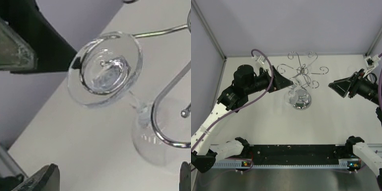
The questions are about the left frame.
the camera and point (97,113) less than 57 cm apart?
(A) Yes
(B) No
B
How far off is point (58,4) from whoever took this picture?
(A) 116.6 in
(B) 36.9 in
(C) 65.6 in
B
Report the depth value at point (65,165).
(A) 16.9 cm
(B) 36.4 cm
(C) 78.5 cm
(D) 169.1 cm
C
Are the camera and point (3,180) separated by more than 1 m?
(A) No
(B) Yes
A
